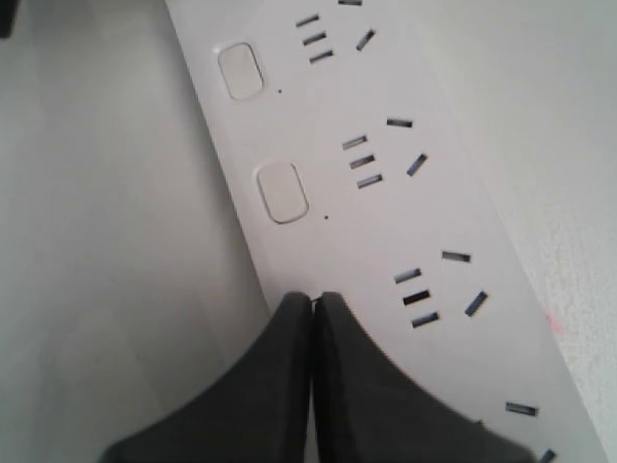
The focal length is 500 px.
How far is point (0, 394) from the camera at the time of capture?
0.18m

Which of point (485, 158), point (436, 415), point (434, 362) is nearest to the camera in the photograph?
point (436, 415)

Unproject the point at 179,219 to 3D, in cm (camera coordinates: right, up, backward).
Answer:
(-4.7, 0.5, -18.4)

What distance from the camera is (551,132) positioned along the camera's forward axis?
0.17 meters

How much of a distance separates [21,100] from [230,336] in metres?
0.12

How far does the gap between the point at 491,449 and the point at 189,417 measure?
36mm

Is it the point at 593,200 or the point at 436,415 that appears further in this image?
the point at 593,200

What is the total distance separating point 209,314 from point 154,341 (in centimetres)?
2.2

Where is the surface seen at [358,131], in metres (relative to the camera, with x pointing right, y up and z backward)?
(0.016, 0.032, -0.160)

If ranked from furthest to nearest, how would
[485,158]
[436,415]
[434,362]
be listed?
[485,158] > [434,362] > [436,415]

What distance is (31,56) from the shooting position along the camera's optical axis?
0.656 feet

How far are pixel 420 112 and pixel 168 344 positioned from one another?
0.379ft

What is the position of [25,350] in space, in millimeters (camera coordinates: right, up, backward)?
(-102, -43, -185)

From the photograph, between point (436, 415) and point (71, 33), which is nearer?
point (436, 415)

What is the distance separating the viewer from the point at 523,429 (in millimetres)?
140

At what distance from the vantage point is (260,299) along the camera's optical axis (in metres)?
0.18

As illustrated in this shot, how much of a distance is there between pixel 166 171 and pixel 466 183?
0.348 ft

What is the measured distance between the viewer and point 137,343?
18.0cm

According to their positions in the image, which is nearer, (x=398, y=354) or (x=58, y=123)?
(x=398, y=354)

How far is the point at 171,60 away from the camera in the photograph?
192 millimetres

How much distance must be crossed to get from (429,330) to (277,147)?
73mm

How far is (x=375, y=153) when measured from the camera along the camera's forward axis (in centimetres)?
15.8

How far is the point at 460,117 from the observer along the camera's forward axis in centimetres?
17.4
